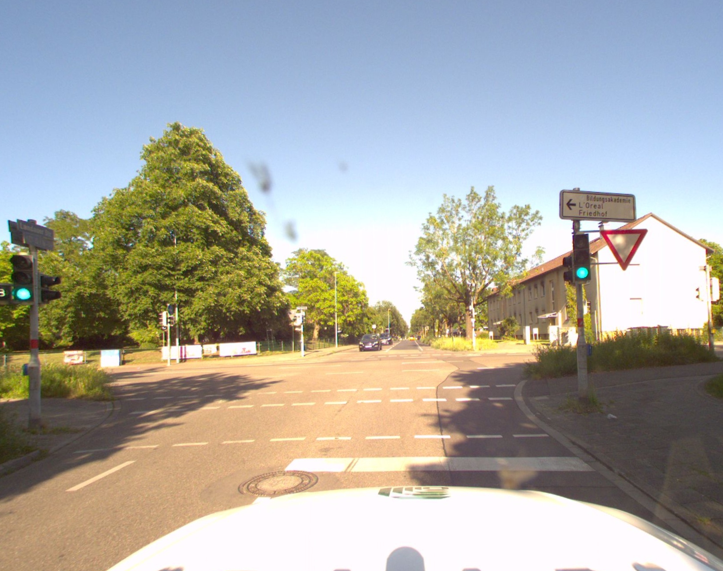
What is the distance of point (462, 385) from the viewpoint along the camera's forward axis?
11089 millimetres

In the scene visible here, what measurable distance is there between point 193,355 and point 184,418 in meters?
22.7

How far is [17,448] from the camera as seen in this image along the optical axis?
6.33 meters

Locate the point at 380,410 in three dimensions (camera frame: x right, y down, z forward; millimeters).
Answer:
(390, 2334, 7934)

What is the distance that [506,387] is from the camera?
1029cm

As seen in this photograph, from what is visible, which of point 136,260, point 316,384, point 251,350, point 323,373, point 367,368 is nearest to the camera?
point 316,384

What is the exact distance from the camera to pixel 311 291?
5078 centimetres

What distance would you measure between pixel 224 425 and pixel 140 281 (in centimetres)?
2377

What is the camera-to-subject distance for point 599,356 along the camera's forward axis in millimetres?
11506

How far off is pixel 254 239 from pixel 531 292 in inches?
1279

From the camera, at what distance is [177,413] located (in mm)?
9270

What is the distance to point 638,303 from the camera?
32.6 meters

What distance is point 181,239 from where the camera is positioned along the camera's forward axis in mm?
34477

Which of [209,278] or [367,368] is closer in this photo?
[367,368]

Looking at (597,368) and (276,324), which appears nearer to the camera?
(597,368)

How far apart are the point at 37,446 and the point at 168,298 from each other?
24.0 meters

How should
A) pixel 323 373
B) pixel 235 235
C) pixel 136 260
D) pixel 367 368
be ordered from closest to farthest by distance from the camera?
pixel 323 373 → pixel 367 368 → pixel 136 260 → pixel 235 235

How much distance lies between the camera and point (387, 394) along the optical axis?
393 inches

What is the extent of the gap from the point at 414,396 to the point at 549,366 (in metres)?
4.46

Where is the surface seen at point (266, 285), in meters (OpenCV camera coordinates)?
(-6.45, 0.12, 31.14)

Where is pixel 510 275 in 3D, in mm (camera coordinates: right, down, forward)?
(12609, -785, 35089)

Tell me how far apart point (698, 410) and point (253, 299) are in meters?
25.7

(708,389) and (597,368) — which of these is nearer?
(708,389)
